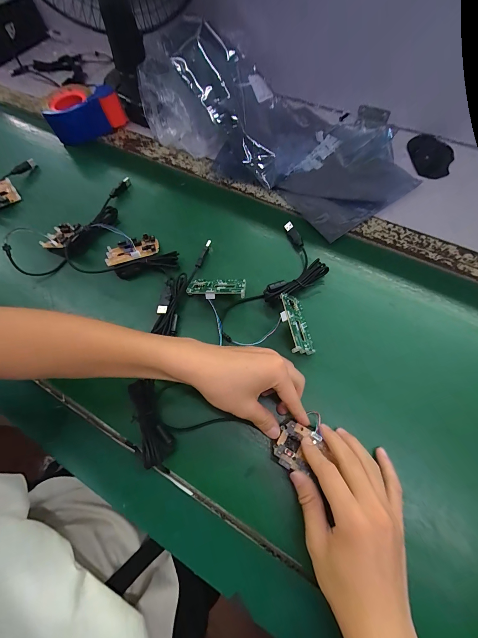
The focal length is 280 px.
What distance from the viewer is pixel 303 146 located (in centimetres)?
52.3

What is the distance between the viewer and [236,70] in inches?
20.49

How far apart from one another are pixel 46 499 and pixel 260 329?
39.0 cm

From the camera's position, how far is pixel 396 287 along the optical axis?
39.5 centimetres

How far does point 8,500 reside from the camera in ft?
1.047

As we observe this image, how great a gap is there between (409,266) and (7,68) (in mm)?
1168

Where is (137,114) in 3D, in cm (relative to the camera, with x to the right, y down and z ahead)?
(-21.2, -42.9, 58.5)

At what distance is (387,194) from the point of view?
45.8 centimetres

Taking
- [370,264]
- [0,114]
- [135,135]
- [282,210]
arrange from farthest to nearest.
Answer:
[0,114] → [135,135] → [282,210] → [370,264]

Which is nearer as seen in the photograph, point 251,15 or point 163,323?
point 163,323

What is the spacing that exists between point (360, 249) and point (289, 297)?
15.2 centimetres

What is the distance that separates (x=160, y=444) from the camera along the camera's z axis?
0.331 m

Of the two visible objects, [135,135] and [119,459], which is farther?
[135,135]

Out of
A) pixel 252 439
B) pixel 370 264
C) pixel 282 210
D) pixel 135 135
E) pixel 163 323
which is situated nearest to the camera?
pixel 252 439

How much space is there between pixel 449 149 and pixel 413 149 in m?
0.067

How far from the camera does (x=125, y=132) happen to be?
1.953ft

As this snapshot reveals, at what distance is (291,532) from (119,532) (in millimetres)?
250

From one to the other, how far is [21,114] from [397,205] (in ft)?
3.070

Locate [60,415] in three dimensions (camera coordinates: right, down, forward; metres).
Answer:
(-0.222, 0.119, 0.358)

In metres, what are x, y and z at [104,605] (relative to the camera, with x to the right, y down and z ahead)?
(-0.143, 0.303, 0.311)

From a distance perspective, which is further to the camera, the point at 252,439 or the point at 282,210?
the point at 282,210

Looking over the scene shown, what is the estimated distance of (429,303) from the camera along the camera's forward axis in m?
0.381

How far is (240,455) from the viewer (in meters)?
0.328
